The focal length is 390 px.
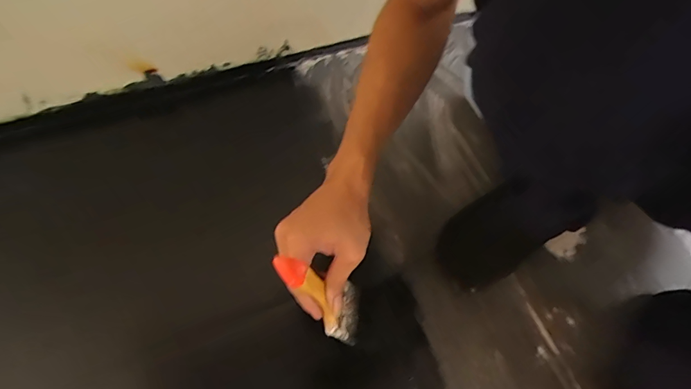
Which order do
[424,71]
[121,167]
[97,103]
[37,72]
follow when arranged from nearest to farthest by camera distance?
[424,71] → [37,72] → [97,103] → [121,167]

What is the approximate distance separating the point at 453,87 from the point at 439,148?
0.12 meters

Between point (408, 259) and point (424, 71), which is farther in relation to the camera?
point (408, 259)

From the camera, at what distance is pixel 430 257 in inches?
19.91

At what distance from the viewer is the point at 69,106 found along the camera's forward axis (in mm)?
571

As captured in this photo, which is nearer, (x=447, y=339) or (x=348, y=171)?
(x=348, y=171)

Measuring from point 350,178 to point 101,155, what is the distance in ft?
1.60

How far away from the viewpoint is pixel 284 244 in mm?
351

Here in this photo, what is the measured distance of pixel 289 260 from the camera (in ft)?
1.07

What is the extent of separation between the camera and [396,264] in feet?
1.64

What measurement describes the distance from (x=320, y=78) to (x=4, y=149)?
493 mm

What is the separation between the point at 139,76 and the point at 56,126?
148 millimetres

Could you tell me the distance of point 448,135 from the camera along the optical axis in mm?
609

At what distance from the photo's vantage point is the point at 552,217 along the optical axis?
1.593ft

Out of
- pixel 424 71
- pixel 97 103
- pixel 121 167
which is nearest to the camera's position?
pixel 424 71

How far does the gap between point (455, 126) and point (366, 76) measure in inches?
10.31

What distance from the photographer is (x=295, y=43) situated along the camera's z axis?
0.62m

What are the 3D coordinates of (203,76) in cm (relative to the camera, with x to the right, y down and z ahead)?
(-22.3, -18.7, 61.1)

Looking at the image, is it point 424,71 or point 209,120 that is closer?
point 424,71

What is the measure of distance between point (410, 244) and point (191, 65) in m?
0.41

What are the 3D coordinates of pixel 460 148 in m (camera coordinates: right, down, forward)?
(0.176, -0.071, 0.596)

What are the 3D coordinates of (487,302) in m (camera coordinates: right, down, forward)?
(0.177, 0.135, 0.485)

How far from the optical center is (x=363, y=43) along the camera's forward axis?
0.67 meters
